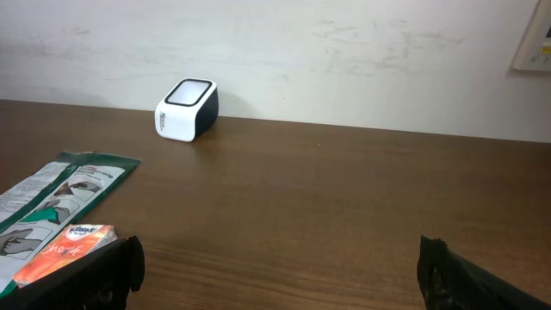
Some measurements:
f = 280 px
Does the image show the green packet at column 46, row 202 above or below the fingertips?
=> Above.
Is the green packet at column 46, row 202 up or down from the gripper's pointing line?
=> Down.
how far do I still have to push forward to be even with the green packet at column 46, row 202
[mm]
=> 215mm.
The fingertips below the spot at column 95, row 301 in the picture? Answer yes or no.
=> No.
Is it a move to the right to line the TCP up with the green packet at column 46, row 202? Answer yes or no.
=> No.
